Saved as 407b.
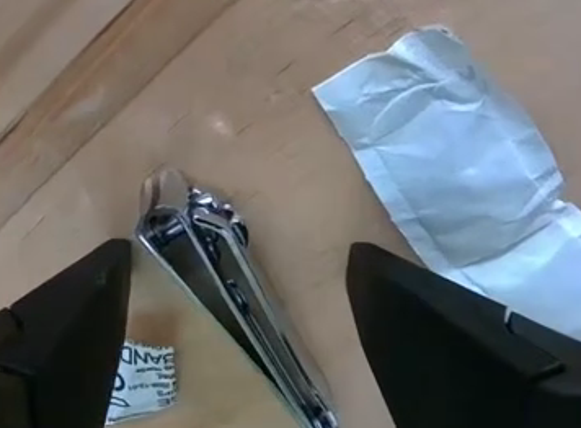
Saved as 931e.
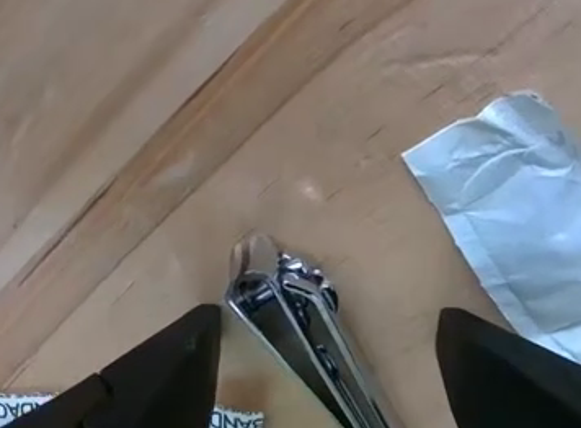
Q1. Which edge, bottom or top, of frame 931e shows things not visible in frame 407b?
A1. Top

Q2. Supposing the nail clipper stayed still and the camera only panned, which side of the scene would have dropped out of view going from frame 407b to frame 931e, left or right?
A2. Right

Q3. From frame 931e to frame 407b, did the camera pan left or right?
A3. Right

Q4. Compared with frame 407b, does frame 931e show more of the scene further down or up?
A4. Up

